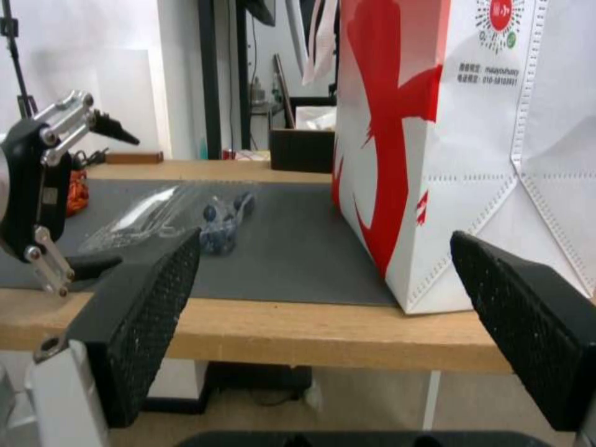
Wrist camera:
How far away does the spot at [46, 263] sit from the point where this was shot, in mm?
Close to 275 mm.
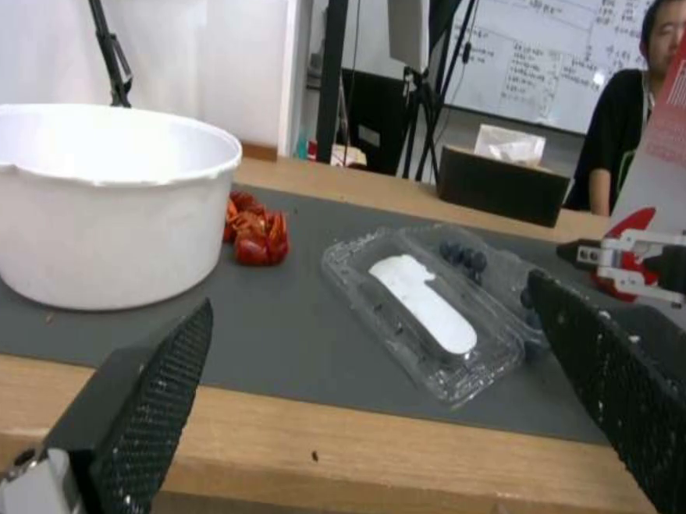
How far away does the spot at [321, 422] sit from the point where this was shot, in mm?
Close to 251 mm.
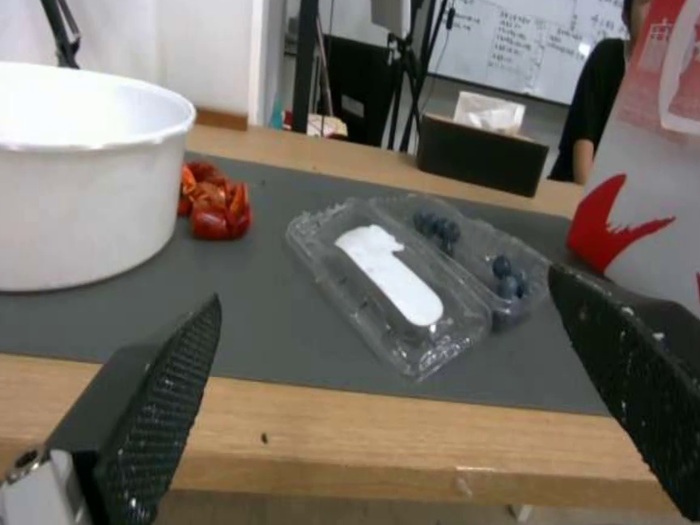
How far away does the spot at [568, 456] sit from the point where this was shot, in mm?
Close to 253 mm.
